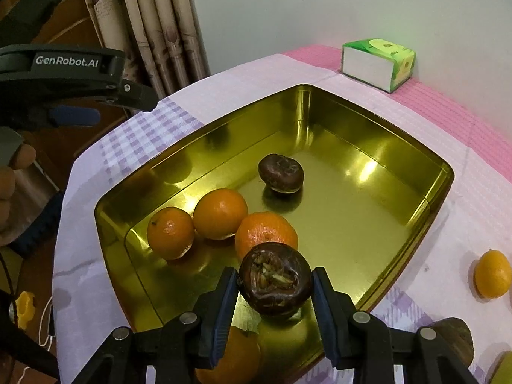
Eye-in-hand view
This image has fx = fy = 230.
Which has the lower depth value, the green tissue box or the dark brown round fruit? I'd say the dark brown round fruit.
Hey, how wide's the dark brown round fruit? I'd estimate 37 millimeters.
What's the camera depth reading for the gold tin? About 210 millimeters from the camera.
